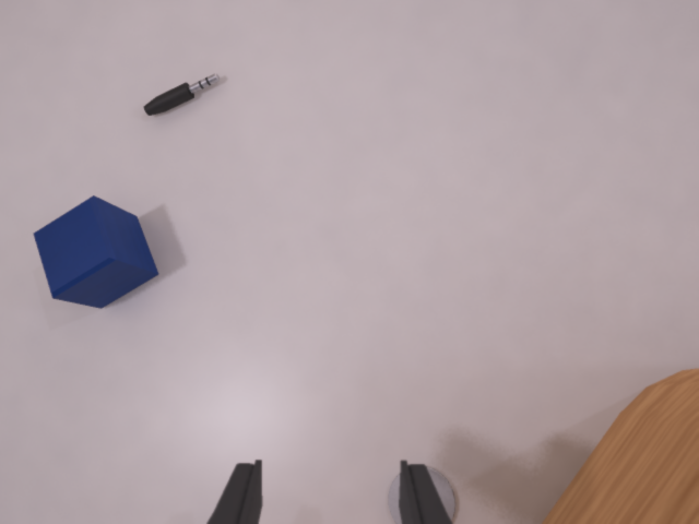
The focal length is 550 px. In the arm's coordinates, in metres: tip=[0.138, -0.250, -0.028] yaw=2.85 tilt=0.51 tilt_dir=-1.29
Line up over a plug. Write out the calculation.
Plug: pixel (178, 95)
Going straight down, the gripper lands at: (383, 455)
Gap right in the picture ≈ -0.087 m
Gap up in the picture ≈ 0.143 m
Picture right, in the arm's axes = (cos(yaw), sin(yaw)) = (cos(2.85), sin(2.85)) = (-0.958, 0.287)
Picture up, in the arm's axes = (-sin(yaw), cos(yaw)) = (-0.287, -0.958)
Move = gap right · picture right + gap up · picture up = -0.087 · (-0.958, 0.287) + 0.143 · (-0.287, -0.958) = (0.042, -0.162) m
Target = tip + move = (0.138, -0.250) + (0.042, -0.162) = (0.180, -0.412) m
Distance to move = √(0.042² + (-0.162)²) = 0.167 m
Lined up already (within 0.02 m)? 0.167 ≥ 0.02, so no
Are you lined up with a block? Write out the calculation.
Block: pixel (94, 253)
Going straight down, the gripper lands at: (383, 455)
Gap right in the picture ≈ -0.100 m
Gap up in the picture ≈ 0.069 m
Picture right, in the arm's axes = (cos(yaw), sin(yaw)) = (cos(2.85), sin(2.85)) = (-0.958, 0.287)
Picture up, in the arm's axes = (-sin(yaw), cos(yaw)) = (-0.287, -0.958)
Move = gap right · picture right + gap up · picture up = -0.100 · (-0.958, 0.287) + 0.069 · (-0.287, -0.958) = (0.076, -0.095) m
Target = tip + move = (0.138, -0.250) + (0.076, -0.095) = (0.214, -0.345) m
Distance to move = √(0.076² + (-0.095)²) = 0.122 m
Lined up (within 0.02 m)? 0.122 ≥ 0.02, so no
